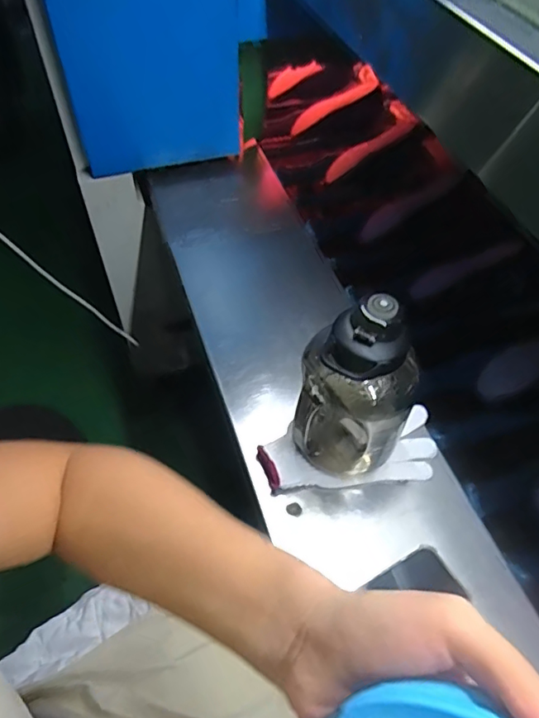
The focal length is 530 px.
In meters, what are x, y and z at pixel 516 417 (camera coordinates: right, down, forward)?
(0.341, 0.083, 0.733)

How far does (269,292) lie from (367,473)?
13.14 inches

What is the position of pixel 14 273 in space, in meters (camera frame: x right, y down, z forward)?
(-0.615, -0.204, 1.264)

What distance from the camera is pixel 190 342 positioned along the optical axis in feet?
3.966

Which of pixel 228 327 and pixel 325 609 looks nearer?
pixel 325 609

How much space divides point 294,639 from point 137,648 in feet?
1.117

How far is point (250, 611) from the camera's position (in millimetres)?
233

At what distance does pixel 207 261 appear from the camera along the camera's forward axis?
0.851 metres

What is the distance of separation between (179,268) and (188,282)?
37mm

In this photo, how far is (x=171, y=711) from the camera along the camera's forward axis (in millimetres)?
443

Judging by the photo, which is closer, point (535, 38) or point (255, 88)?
point (535, 38)

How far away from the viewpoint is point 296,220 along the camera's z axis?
0.979m

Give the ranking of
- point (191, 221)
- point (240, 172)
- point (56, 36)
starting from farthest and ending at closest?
point (240, 172) > point (191, 221) > point (56, 36)

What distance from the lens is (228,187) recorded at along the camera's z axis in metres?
0.948

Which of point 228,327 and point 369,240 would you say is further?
point 369,240

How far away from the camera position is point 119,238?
979 mm

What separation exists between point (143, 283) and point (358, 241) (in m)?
0.451

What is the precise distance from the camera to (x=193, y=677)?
46.9 cm

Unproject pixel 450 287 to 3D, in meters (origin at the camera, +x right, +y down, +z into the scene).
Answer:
(0.285, -0.112, 0.848)

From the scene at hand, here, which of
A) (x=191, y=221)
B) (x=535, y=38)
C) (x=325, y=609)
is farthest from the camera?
(x=191, y=221)

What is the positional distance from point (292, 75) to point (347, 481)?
97.8 centimetres

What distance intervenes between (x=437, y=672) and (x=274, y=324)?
614mm

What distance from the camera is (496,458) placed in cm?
72.1
